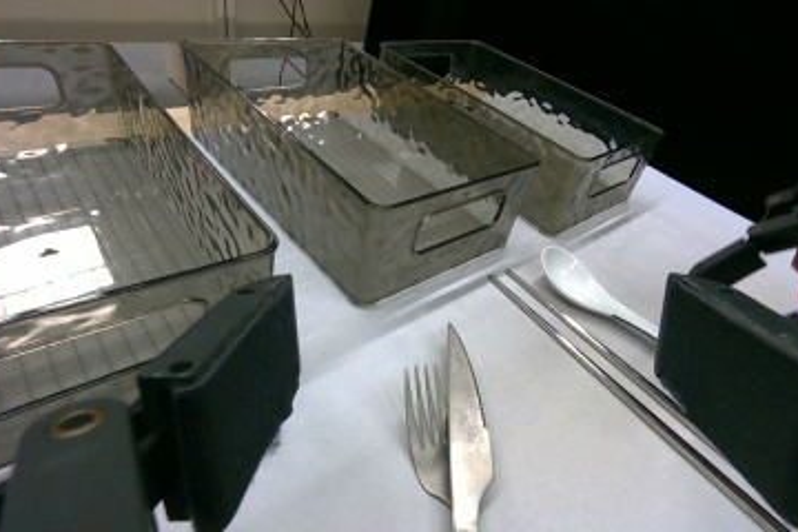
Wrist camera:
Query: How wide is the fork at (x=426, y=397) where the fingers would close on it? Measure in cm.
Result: Approximately 1.9 centimetres
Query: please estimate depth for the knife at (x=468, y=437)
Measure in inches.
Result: Approximately 9.2 inches
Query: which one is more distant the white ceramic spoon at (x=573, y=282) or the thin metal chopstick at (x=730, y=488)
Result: The white ceramic spoon
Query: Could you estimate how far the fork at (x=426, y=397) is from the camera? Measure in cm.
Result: Approximately 26.0 centimetres
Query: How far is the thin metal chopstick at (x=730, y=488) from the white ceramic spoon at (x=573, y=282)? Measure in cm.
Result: Approximately 15.5 centimetres
